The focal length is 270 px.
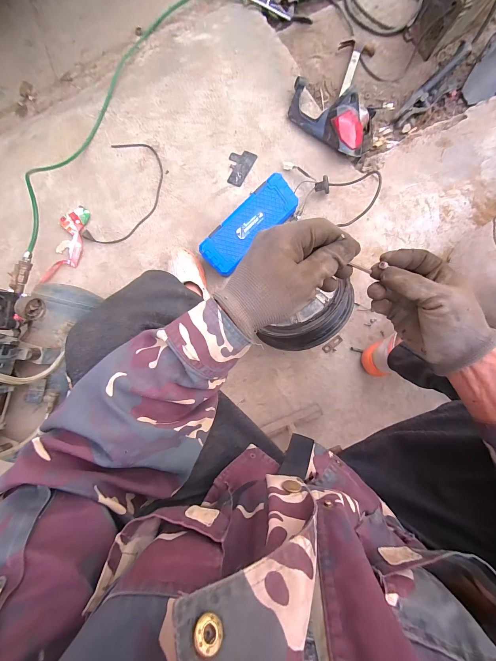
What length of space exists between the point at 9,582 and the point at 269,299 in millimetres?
262

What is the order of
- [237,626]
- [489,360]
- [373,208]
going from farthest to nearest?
[373,208]
[489,360]
[237,626]

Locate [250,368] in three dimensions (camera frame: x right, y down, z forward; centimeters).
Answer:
(0.9, 11.4, 80.6)

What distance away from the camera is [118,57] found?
953 millimetres

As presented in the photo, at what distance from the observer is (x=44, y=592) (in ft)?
0.567

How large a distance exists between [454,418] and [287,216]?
0.627 m

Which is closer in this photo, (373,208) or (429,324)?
(429,324)

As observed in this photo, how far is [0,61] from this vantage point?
1003mm

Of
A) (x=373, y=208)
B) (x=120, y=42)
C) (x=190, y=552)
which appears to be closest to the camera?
(x=190, y=552)

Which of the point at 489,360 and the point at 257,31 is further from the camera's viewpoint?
the point at 257,31

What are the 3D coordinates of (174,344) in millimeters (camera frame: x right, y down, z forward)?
(-68, 13, 249)

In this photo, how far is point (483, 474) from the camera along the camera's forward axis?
0.318 m

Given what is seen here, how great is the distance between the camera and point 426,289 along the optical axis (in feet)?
0.897

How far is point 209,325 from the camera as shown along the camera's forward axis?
243mm

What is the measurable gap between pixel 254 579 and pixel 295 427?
0.649m

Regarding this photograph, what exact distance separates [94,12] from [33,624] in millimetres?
1707

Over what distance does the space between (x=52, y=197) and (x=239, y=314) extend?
1.026m

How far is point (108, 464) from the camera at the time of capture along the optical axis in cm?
24.2

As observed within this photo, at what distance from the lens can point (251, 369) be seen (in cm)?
80.6

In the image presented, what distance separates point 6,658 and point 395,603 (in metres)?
0.224

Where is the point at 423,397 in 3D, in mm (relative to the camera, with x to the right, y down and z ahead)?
(484, 186, 744)

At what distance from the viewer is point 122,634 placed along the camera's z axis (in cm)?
14.9

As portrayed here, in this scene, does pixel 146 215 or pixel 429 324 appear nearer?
pixel 429 324
